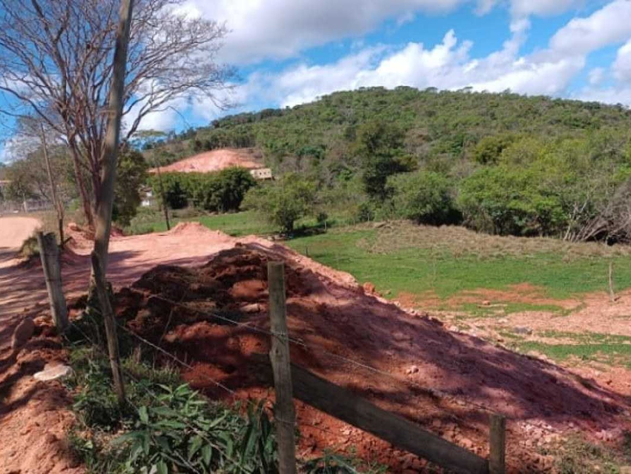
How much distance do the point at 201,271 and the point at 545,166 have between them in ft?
83.5

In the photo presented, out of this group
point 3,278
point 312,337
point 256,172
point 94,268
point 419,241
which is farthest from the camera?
point 256,172

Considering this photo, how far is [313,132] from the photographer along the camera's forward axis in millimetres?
71878

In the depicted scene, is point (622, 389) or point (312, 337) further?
point (622, 389)

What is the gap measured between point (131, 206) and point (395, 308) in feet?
61.3

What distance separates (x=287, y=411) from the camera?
1.84m

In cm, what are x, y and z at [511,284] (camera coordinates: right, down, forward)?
(695, 169, 1617)

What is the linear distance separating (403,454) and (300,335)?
1.46m

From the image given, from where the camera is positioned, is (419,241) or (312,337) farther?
(419,241)

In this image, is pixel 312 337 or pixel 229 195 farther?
pixel 229 195

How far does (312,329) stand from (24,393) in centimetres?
233

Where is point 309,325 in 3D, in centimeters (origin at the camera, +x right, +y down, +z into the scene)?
(-6, 85, 440)

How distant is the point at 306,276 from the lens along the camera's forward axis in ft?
21.2

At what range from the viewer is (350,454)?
9.43 ft

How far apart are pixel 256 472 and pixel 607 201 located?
88.0ft

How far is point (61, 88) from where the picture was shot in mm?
7606

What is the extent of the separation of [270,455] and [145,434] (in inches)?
25.8

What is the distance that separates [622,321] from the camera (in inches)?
450

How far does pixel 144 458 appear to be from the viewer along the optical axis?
7.61ft

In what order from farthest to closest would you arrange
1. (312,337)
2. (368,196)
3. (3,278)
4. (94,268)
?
(368,196)
(3,278)
(312,337)
(94,268)

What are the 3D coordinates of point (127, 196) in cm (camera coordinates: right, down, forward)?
(-897, -195, 2186)

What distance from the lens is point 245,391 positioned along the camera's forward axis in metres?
3.40

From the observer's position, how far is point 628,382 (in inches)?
282
